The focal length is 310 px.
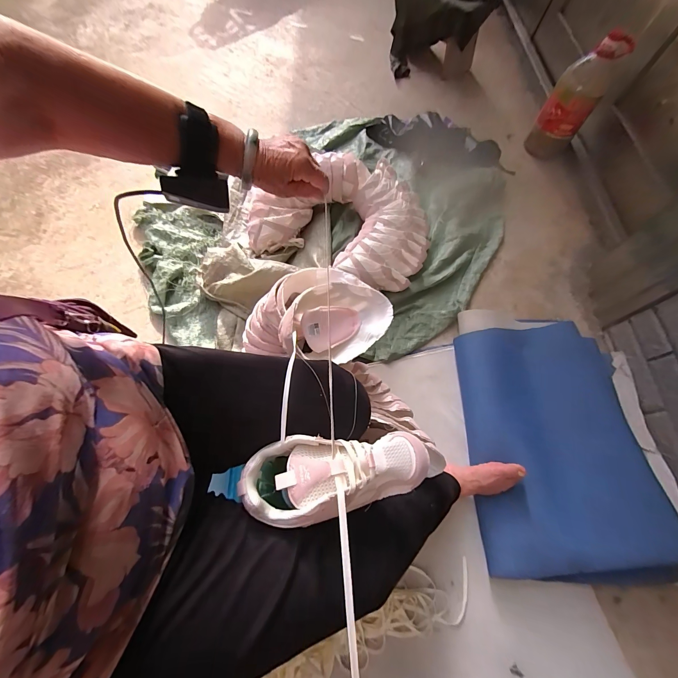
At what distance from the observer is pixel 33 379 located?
7.42 inches

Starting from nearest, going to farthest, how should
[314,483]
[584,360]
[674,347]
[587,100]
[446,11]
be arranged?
1. [314,483]
2. [674,347]
3. [584,360]
4. [587,100]
5. [446,11]

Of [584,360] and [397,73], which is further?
[397,73]

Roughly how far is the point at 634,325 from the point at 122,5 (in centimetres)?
263.8

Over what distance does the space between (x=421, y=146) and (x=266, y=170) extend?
3.458 ft

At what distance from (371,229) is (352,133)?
22.73 inches

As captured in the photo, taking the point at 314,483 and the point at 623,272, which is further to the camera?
the point at 623,272

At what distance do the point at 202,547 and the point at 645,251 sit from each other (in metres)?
1.192

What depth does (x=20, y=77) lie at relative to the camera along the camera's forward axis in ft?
0.739

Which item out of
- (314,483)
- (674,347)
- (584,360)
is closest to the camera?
(314,483)

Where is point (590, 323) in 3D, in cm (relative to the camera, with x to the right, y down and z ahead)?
(73.9, -4.6, 91.1)

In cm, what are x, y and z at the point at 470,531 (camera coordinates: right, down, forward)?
(28.9, 42.4, 67.8)

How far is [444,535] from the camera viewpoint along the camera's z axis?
0.669 meters

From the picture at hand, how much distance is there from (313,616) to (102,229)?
3.732 feet

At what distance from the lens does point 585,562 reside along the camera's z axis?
596 millimetres

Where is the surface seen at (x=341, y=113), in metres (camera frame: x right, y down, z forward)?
(0.009, -0.951, 1.308)

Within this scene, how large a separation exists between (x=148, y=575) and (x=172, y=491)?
0.067m

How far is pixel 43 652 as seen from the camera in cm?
19.6

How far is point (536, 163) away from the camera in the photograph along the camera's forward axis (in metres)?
1.206

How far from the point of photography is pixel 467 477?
0.640 meters

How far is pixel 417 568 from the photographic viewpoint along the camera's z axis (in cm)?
63.9

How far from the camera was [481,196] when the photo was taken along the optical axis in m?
1.094
